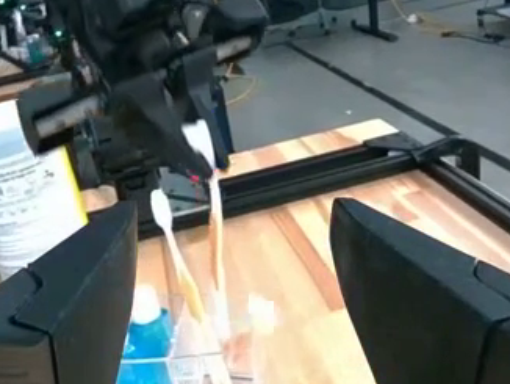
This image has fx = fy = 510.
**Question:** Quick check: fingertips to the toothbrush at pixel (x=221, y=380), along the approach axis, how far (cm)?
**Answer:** 19.5

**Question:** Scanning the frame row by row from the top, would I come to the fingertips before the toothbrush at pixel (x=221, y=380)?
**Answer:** yes

